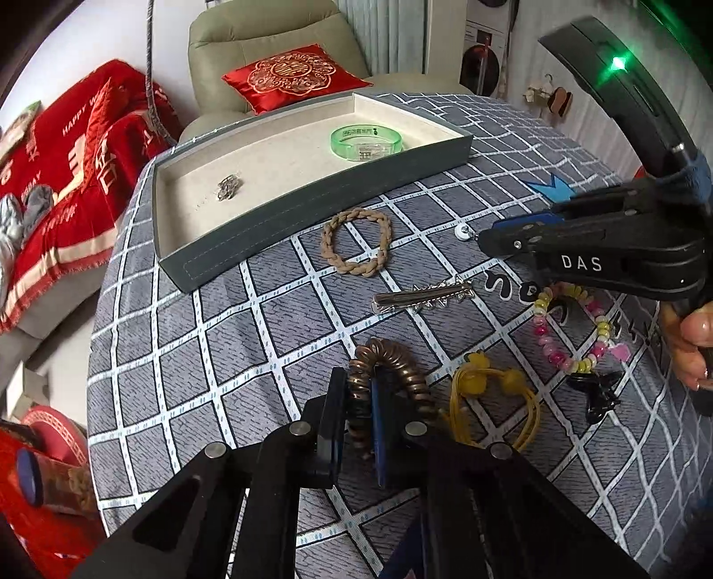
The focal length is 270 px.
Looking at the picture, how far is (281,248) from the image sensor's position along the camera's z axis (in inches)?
7.05

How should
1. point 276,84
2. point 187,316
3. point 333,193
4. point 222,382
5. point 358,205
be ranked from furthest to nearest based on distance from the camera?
point 276,84, point 358,205, point 333,193, point 187,316, point 222,382

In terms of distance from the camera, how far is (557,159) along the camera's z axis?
0.280 meters

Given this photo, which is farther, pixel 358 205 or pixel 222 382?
pixel 358 205

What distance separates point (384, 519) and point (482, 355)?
9.3 cm

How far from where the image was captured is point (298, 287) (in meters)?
0.161

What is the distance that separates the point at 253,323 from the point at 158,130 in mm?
841

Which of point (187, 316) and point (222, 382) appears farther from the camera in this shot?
point (187, 316)

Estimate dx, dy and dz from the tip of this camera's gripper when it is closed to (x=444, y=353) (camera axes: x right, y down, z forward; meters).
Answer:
(0.044, -0.010, 0.006)

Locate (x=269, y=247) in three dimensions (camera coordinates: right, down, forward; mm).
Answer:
(-63, -40, 182)

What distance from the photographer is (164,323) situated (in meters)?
0.151

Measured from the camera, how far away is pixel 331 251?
0.168 m

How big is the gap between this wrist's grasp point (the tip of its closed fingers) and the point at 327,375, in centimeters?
1.6

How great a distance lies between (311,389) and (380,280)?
0.247ft

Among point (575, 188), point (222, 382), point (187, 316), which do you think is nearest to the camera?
point (222, 382)

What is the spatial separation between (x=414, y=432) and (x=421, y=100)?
20.52 inches

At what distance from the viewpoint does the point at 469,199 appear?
8.24 inches

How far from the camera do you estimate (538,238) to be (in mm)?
103

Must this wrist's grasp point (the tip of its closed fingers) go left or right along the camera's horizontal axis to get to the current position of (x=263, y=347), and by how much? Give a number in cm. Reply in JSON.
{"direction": "left", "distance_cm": 5.2}

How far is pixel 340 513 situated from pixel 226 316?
0.406 feet

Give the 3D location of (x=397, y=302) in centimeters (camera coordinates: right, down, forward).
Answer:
(2.1, -0.1, 15.1)

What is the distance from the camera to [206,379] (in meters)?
0.131

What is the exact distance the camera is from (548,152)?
11.41 inches

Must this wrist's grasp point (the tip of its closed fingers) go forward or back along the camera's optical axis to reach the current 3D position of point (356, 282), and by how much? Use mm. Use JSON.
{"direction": "forward", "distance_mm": 32}

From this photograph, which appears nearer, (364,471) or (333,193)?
(364,471)

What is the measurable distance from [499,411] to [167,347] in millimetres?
195

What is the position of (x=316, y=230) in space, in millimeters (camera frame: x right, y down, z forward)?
(-31, -52, 188)
